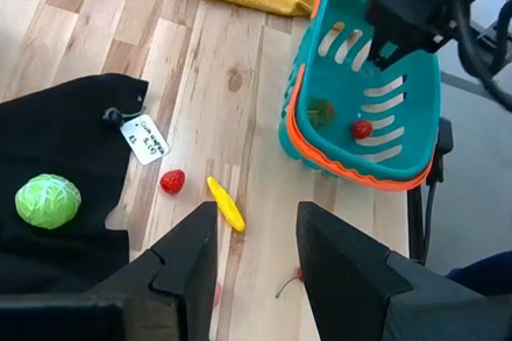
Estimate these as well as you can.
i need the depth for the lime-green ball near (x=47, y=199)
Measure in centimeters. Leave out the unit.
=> 31.9
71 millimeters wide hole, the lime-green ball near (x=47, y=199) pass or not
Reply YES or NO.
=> YES
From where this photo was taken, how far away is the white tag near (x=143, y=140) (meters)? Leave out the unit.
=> 0.407
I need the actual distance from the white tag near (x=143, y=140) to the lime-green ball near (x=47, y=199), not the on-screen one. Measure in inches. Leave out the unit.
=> 4.8
